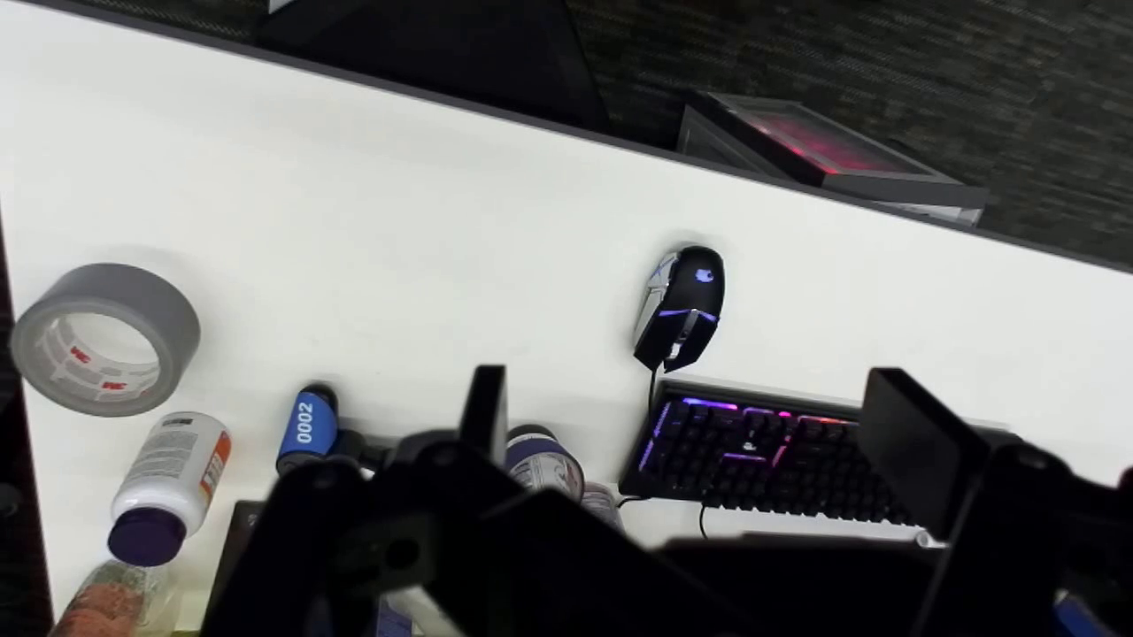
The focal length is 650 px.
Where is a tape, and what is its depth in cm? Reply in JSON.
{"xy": [177, 324], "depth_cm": 46.4}
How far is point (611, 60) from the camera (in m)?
1.244
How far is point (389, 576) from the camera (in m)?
0.112
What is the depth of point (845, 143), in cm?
101.2
